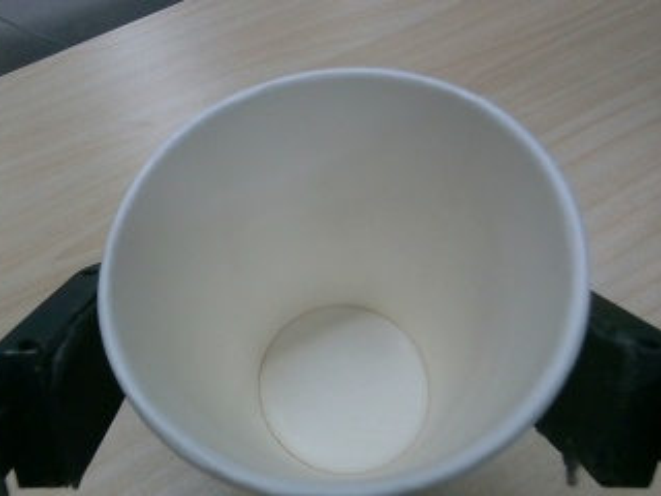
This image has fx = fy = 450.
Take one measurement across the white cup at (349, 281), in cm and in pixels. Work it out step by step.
Real size ~ 6.8 cm
Opposite edges: (102, 281), (585, 281)
Size in the image = 585 - 102 = 483 px
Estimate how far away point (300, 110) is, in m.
0.083
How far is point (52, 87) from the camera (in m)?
0.269
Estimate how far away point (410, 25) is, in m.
0.238
